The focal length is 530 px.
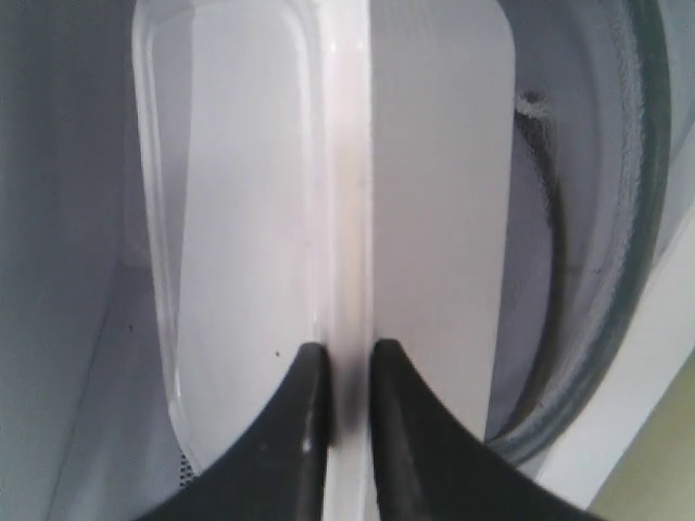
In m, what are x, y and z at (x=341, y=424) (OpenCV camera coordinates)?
(-0.001, 0.037, 0.107)

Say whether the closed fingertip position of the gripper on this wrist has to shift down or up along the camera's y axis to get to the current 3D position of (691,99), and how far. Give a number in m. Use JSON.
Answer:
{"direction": "up", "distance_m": 0.070}

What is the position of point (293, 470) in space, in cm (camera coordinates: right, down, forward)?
(-0.7, 3.0, 7.0)

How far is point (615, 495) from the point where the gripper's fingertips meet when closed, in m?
0.156

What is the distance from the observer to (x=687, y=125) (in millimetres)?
148

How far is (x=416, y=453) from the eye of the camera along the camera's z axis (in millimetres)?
74

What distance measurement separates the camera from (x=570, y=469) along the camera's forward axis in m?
0.205

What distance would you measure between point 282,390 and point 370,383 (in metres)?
0.020

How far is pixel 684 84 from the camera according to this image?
0.150m

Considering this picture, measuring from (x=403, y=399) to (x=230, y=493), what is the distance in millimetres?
35

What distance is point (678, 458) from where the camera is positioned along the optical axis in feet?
0.616

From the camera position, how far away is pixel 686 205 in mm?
154

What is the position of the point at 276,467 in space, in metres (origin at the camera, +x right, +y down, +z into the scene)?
(-0.009, 0.030, 0.070)

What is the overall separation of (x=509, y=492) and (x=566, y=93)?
100mm

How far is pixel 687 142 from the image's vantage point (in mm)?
149

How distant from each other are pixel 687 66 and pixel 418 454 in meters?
0.136

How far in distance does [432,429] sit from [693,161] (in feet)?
0.387

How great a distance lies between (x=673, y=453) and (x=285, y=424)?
0.562ft

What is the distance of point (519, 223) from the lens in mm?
141

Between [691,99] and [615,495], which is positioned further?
[615,495]

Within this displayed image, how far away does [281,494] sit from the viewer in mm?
64
